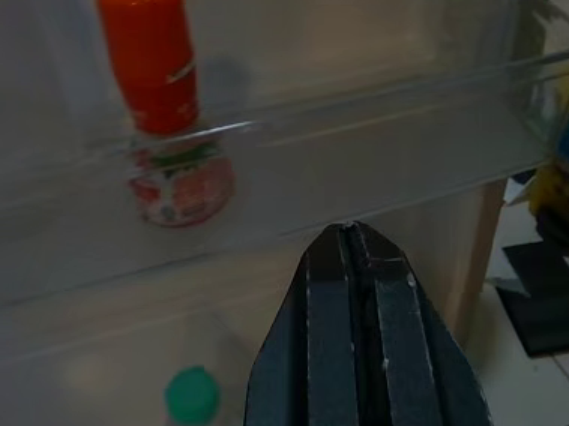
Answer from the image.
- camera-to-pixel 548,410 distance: 0.860 m.
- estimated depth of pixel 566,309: 0.950 m.
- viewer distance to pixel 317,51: 0.304 m.
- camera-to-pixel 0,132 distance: 0.204 m.
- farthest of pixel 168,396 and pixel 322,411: Pixel 168,396.
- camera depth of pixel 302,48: 0.300 m.
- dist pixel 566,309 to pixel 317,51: 0.811 m.
